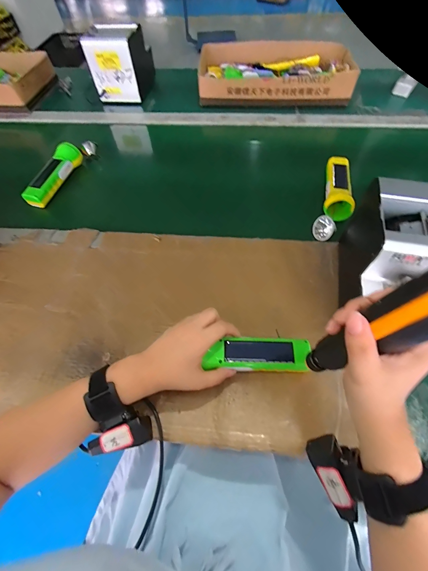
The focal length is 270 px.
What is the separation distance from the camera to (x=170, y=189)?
0.874 meters

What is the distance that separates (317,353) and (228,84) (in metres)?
0.748

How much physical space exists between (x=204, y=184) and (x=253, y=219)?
0.745 ft

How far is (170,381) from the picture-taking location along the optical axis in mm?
321

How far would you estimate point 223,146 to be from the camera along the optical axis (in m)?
0.838

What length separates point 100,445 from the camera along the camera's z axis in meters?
0.314

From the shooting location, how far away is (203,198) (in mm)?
927

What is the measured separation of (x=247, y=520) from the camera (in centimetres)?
36.0

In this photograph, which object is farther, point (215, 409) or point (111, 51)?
point (111, 51)

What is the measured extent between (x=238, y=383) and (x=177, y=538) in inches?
7.96

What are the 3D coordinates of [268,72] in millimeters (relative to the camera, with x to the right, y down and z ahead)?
(156, -614, 776)

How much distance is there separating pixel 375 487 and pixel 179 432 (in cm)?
21.5

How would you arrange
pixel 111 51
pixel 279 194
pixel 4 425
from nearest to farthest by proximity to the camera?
1. pixel 4 425
2. pixel 111 51
3. pixel 279 194

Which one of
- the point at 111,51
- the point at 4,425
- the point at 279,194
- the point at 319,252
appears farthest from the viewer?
the point at 279,194

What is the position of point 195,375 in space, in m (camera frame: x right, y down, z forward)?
(-0.022, 0.108, 0.325)

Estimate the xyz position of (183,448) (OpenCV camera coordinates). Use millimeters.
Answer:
(-45, 239, 394)

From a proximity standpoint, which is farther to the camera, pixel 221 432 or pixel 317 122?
pixel 317 122

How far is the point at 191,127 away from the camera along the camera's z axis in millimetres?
772

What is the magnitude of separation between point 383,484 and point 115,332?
0.372 metres

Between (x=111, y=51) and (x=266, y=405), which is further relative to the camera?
(x=111, y=51)

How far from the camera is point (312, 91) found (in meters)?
0.708

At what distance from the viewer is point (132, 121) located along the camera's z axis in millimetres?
815

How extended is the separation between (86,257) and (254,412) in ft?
1.282
